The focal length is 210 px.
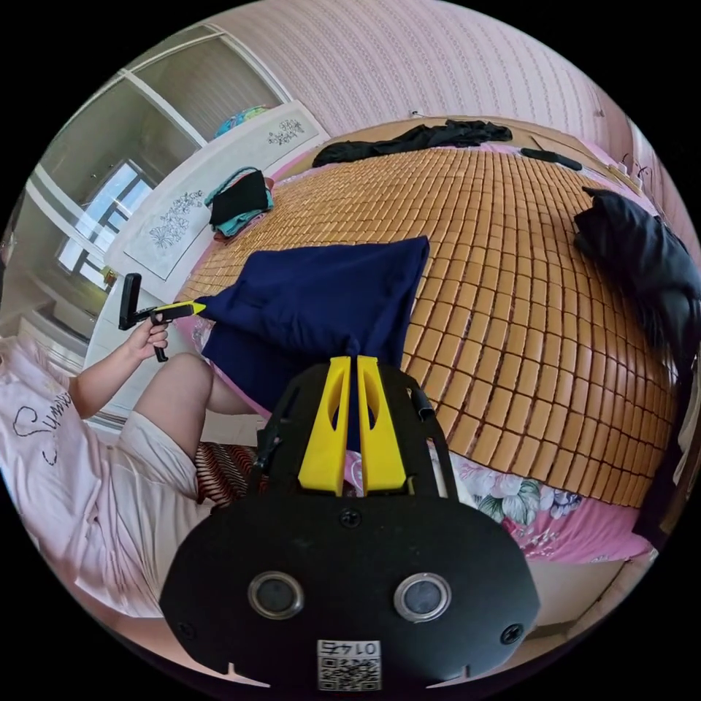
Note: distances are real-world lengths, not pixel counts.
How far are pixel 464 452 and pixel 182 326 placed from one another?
88.7cm

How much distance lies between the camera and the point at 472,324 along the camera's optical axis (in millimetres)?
200

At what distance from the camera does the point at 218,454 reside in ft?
1.302

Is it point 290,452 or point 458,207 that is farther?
point 458,207

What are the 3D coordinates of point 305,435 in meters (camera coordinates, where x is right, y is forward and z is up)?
(-0.016, 0.072, -0.029)

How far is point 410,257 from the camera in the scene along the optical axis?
0.242m

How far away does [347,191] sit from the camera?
459 mm

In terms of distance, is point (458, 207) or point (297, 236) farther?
point (297, 236)

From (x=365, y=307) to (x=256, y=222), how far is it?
0.709m

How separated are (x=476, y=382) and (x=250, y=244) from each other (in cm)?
72.5

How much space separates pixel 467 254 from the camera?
0.233 meters

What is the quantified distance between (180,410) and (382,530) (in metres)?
0.506

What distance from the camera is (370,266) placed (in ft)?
0.873

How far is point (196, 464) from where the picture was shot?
0.332 metres

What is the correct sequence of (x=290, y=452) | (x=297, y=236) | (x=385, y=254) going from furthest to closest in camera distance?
(x=297, y=236), (x=385, y=254), (x=290, y=452)

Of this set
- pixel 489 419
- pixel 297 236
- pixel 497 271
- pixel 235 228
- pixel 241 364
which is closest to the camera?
pixel 489 419

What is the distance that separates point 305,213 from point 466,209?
1.390ft

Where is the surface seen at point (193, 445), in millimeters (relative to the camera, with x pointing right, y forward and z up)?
(-345, 357, -194)

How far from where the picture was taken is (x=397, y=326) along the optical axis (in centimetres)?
22.7

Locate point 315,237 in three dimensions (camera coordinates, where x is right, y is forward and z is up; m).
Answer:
(-0.075, 0.406, 0.265)

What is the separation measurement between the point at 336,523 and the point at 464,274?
0.915ft

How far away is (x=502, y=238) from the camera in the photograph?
22.1 centimetres

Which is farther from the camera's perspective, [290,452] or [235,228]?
[235,228]
